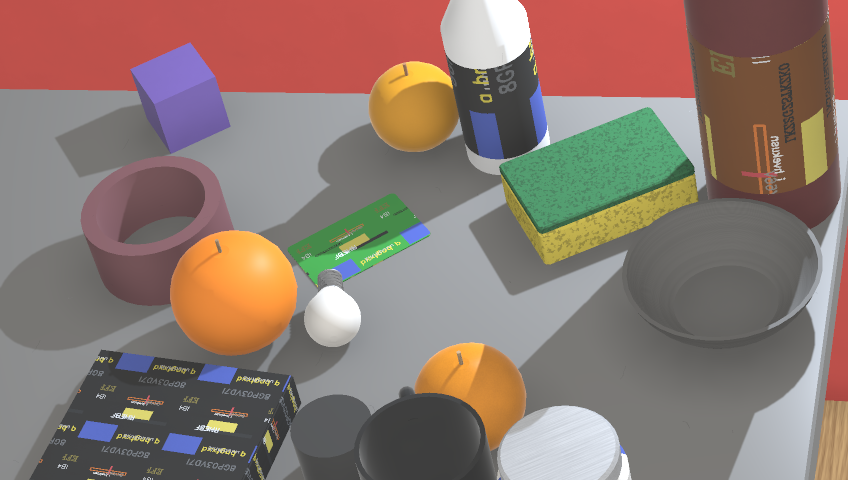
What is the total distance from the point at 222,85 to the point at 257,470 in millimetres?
819

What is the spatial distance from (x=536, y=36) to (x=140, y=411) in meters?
0.720

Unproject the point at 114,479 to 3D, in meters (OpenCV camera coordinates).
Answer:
(-0.191, 0.148, 1.451)

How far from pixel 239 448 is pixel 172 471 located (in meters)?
0.043

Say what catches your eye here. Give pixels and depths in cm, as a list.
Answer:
- mug (424, 440): 137.3 cm
- cube (180, 97): 167.9 cm

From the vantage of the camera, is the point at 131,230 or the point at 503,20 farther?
the point at 131,230

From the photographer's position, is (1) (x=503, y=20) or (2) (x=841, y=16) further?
(2) (x=841, y=16)

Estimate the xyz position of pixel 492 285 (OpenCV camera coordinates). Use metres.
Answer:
(0.045, 0.030, 1.552)

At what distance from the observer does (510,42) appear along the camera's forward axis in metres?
1.552

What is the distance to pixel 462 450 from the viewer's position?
1372 mm

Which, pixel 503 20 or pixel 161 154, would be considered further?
pixel 161 154

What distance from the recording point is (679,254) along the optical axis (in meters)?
1.522

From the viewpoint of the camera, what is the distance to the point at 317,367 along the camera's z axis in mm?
1526

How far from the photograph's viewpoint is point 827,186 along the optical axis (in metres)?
1.526

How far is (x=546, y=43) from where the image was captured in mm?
2090

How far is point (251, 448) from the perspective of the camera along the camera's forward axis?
57.07 inches

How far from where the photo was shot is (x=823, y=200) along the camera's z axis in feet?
5.017

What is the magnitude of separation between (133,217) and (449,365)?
32.6 cm
